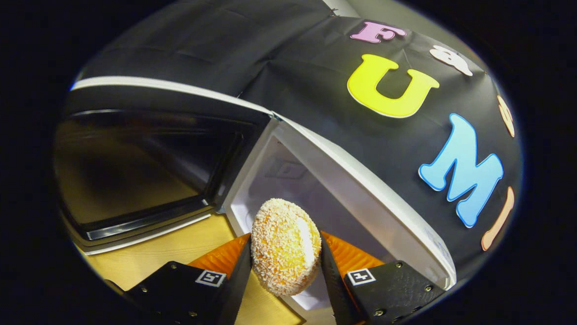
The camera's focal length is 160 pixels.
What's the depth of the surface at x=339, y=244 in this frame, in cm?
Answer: The camera is 11.1 centimeters from the surface at x=339, y=244.
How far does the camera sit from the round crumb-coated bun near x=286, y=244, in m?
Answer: Estimated at 0.106 meters.
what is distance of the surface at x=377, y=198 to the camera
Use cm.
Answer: It's roughly 11.9 centimeters from the lens.
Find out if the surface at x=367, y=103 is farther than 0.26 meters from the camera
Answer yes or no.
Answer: Yes.
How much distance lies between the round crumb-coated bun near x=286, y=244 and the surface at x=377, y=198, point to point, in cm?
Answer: That's roughly 8.8 centimeters.
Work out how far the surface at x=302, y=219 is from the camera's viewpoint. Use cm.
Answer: Looks like 12.5 centimeters.
